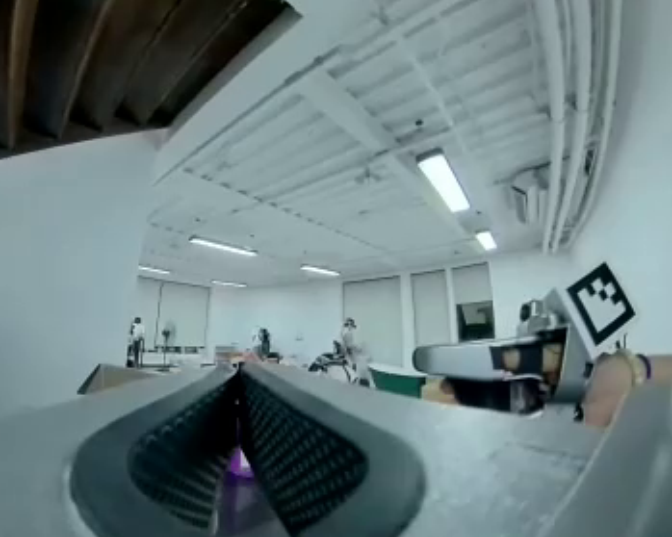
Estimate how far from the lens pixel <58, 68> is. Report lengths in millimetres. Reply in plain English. Measured from the camera, pixel <58, 68> is 595 mm away.
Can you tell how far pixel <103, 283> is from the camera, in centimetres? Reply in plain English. Pixel <103, 283> has a depth from the camera of 128 cm.
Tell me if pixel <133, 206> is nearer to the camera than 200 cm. Yes
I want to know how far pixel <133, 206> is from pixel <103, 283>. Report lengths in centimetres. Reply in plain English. The direct distance between pixel <133, 206> and pixel <103, 283> works out to 52 cm.
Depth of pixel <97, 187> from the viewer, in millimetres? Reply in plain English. The z-distance from the camera to pixel <97, 187> is 1238 mm.
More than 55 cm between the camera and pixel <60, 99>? Yes
